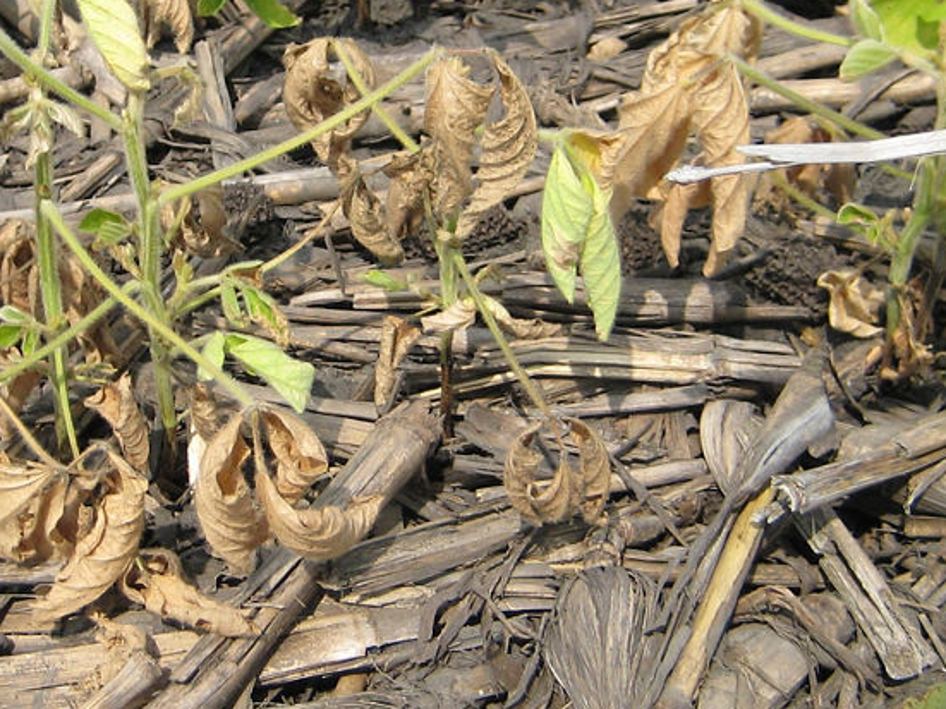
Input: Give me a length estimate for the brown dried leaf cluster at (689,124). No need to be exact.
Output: 7 centimetres
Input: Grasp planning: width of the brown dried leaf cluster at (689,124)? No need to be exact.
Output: 4 centimetres
